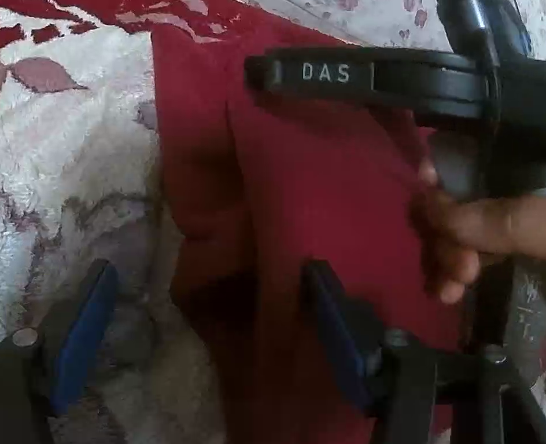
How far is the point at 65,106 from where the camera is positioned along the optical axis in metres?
0.161

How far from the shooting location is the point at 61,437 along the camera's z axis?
91mm

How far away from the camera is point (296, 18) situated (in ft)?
1.104

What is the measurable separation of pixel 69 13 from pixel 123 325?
0.778 ft

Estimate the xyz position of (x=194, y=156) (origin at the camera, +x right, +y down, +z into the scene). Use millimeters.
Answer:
(-35, -29, 155)

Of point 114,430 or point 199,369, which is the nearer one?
point 114,430

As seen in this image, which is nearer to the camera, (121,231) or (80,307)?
(80,307)

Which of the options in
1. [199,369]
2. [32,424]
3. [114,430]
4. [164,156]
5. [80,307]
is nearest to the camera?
[32,424]

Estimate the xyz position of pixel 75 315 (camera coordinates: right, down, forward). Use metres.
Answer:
(-0.049, 0.026, 0.079)

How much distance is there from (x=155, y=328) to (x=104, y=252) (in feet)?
0.116

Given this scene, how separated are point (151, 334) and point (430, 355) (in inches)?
3.81

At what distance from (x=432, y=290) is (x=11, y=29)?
0.311 m

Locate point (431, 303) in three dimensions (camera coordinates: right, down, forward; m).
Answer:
(0.073, 0.039, 0.149)

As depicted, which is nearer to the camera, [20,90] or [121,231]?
[121,231]

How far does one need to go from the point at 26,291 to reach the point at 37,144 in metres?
0.078

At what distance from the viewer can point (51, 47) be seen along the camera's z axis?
0.599 ft

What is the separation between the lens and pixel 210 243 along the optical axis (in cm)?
14.1

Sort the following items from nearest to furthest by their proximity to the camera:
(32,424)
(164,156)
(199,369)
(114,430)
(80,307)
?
(32,424) < (80,307) < (114,430) < (199,369) < (164,156)

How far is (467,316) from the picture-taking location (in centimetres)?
14.5

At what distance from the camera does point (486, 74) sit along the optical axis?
9.4 centimetres

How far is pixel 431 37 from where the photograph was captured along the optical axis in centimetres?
37.0

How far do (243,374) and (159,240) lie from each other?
0.065 m

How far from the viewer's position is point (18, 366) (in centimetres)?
5.9
